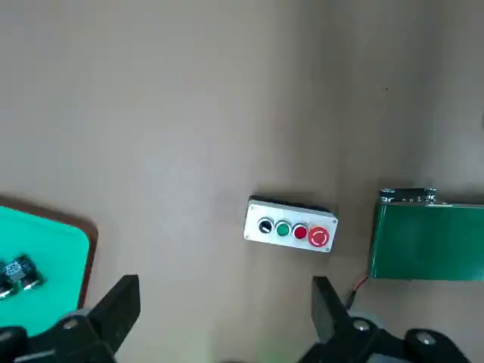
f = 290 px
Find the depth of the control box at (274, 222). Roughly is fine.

55 cm

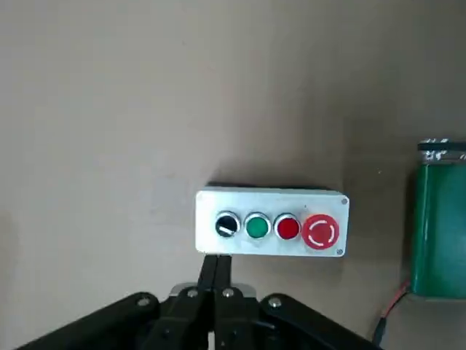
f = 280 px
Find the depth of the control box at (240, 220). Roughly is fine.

32 cm

